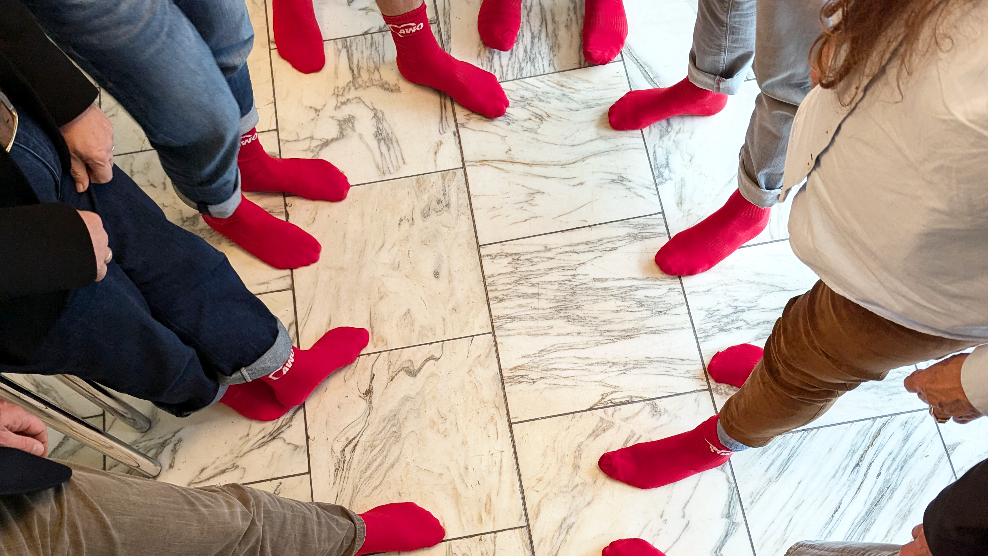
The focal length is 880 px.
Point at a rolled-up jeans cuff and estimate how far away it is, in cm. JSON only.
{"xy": [264, 360], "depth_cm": 162.9}
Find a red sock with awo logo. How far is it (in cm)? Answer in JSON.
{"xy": [287, 173], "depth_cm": 198.0}
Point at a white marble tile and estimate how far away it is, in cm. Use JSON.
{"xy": [589, 319], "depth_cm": 187.9}
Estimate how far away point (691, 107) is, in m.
1.997
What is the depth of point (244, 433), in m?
1.806
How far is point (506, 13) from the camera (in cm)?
215.6
